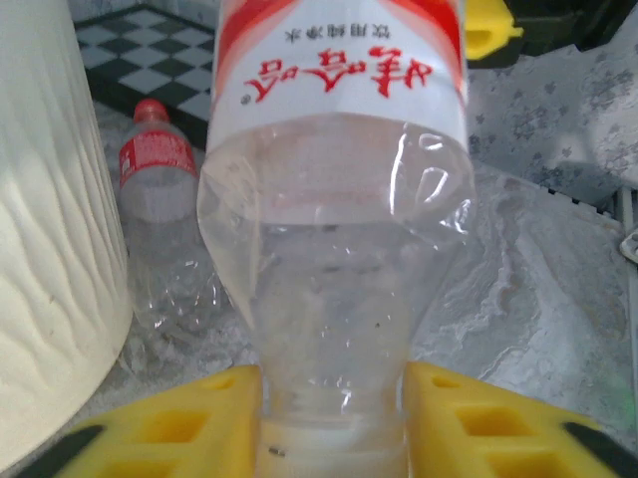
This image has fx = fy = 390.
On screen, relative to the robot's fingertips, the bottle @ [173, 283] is higher.
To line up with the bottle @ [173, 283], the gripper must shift left.
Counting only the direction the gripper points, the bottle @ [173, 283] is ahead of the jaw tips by 14cm.
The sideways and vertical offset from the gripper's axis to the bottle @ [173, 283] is 10cm left and 6cm down.
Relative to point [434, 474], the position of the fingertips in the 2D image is higher.
